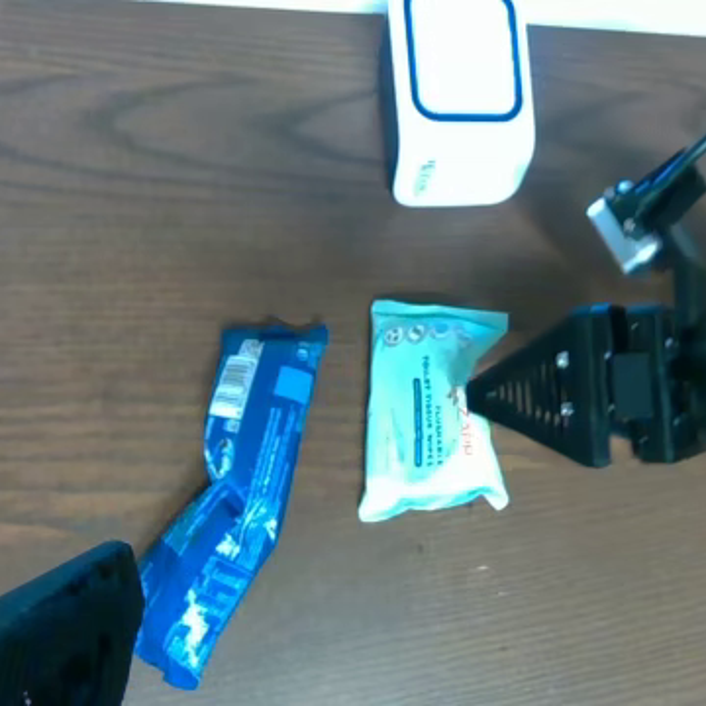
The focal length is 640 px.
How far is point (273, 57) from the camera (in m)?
0.45
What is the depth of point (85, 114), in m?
0.40
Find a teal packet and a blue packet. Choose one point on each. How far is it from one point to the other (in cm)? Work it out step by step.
Teal packet: pixel (432, 469), depth ~ 34.1 cm
Blue packet: pixel (202, 565), depth ~ 30.5 cm
Offset in the image plane ~ 11.7 cm
Depth offset = 34.1 - 30.5 = 3.6 cm
Total distance = sqrt(offset in the image plane**2 + depth offset**2) = sqrt(11.7**2 + 3.6**2) = 12.2 cm
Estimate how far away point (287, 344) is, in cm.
35.4
